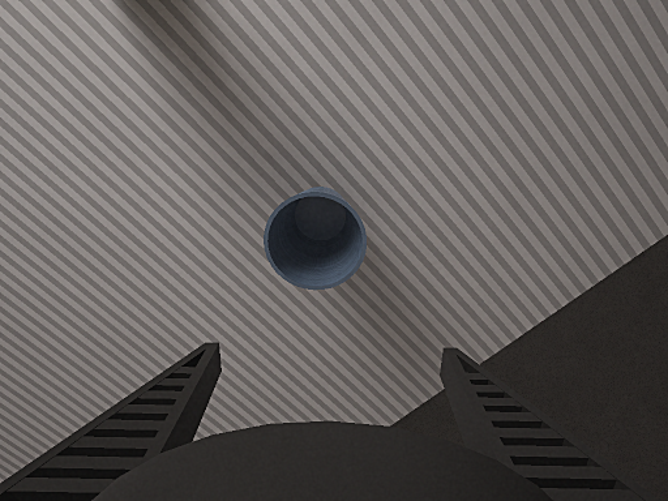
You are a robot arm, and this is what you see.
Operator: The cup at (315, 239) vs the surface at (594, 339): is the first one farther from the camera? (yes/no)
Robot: No
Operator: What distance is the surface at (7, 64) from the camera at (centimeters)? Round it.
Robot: Depth: 32 centimeters.
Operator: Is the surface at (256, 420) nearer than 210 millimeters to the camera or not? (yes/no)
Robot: No
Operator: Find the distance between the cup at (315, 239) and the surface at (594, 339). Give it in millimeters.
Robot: ~1363 millimeters
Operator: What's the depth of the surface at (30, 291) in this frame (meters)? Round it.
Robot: Looks like 0.38 meters.
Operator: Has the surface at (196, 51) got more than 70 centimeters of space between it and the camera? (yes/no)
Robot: No
